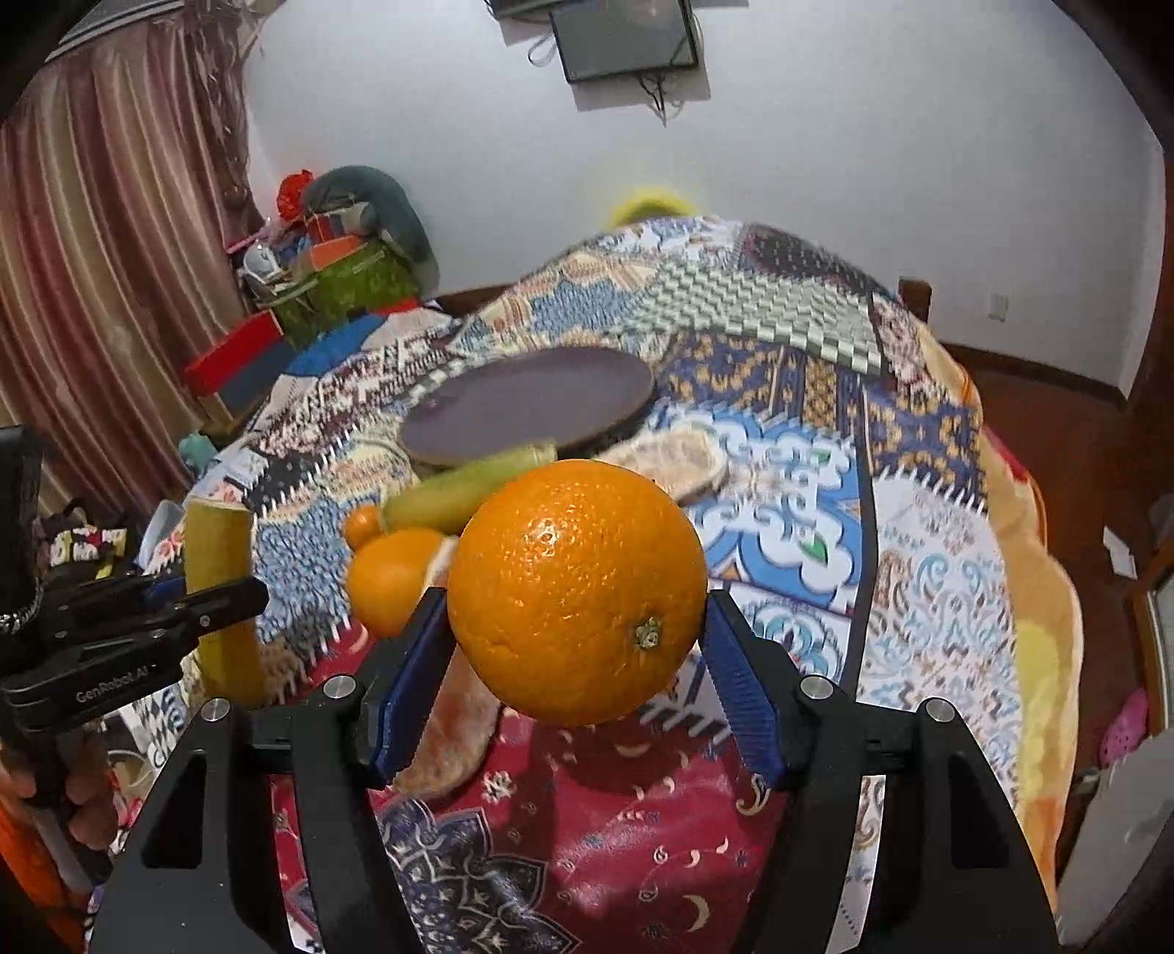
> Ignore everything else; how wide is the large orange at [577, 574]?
In reality, the large orange at [577, 574] is 6.0 cm wide.
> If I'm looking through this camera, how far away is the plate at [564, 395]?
The distance from the camera to the plate at [564, 395] is 33.7 cm.
